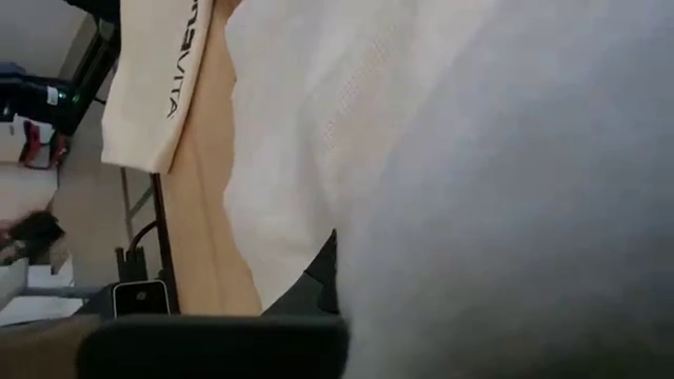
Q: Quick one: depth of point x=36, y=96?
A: 0.577 m
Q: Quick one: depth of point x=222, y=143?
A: 0.309 m
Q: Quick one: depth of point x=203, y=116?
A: 0.338 m
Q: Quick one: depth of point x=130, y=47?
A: 0.435 m
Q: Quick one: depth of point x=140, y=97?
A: 0.407 m
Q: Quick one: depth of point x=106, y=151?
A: 0.435 m
